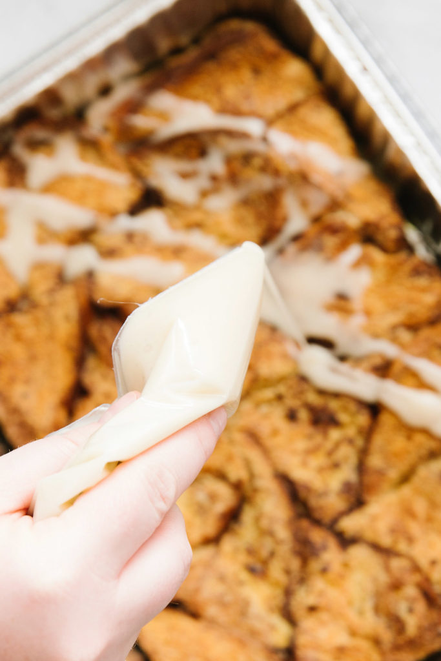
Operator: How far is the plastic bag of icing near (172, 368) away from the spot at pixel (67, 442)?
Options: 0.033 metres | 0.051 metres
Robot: 0.051 metres
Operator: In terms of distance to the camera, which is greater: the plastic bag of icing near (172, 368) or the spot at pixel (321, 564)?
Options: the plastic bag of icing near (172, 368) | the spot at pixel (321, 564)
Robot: the spot at pixel (321, 564)
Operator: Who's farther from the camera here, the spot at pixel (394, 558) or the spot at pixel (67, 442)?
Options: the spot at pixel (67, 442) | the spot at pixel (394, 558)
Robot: the spot at pixel (394, 558)
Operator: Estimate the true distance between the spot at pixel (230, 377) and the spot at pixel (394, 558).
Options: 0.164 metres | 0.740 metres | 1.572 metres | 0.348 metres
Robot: 0.164 metres
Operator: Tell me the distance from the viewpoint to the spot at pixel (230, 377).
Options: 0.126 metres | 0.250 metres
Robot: 0.250 metres
